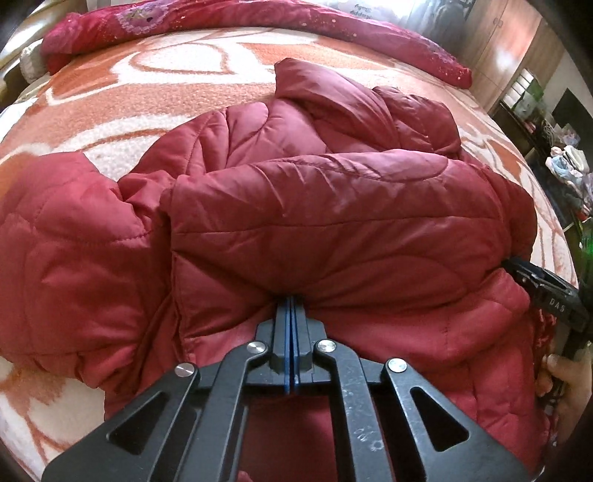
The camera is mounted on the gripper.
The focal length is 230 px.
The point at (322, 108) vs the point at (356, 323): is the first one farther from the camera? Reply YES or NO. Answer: YES
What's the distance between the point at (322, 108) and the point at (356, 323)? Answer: 17.0 cm
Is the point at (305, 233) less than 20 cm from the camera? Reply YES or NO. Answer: YES
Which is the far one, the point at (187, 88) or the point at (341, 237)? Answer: the point at (187, 88)
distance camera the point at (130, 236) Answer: 9.1 cm
